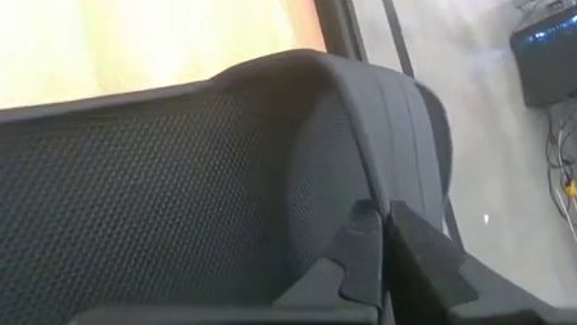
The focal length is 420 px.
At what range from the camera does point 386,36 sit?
1.64 metres

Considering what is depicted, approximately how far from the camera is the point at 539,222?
1972mm

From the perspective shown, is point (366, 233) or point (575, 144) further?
point (575, 144)

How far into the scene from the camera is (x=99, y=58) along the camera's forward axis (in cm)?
17.7

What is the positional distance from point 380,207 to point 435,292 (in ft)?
0.13

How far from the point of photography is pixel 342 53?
0.29 meters

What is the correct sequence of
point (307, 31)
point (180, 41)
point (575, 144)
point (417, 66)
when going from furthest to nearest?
point (575, 144) > point (417, 66) > point (307, 31) > point (180, 41)

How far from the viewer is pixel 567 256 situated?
2.06 m

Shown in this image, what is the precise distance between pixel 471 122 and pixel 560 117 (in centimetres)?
92.1

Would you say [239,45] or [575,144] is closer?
[239,45]

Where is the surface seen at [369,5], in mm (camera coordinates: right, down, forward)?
(327, -625, 1620)

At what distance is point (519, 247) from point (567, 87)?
88.3cm

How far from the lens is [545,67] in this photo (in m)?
2.06

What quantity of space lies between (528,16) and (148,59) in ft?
9.15

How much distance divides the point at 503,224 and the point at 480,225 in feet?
0.62

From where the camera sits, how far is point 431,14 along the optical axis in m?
1.87

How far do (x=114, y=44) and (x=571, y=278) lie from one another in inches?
99.30

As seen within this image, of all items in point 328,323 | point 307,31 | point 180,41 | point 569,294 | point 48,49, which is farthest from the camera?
point 569,294

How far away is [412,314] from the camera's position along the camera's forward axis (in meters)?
0.07

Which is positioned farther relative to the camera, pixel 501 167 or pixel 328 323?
pixel 501 167

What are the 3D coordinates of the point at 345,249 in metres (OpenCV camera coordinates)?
(0.011, 0.016, 0.077)

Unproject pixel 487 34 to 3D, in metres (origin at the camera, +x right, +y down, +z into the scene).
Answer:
(1.075, -0.693, 2.116)

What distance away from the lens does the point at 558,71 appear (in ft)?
6.62
